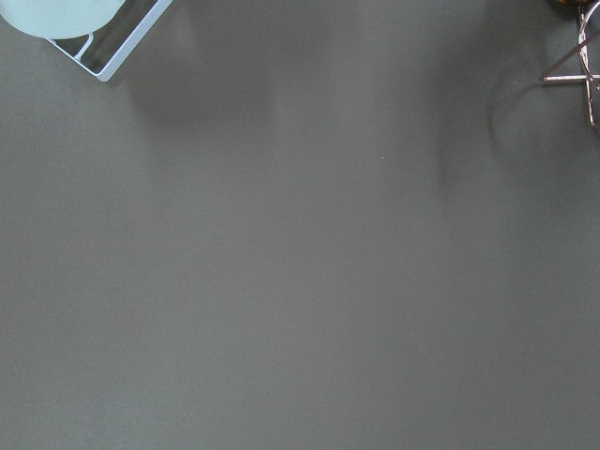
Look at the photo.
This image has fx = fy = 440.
depth of the spot at pixel (400, 419): 0.351 m
camera-to-spot at pixel (122, 111) distance: 0.365 m
depth to the spot at pixel (442, 278): 0.356 m
the spot at pixel (457, 300) distance from viewpoint: 0.355 m
the spot at pixel (322, 15) distance from lens: 0.368 m
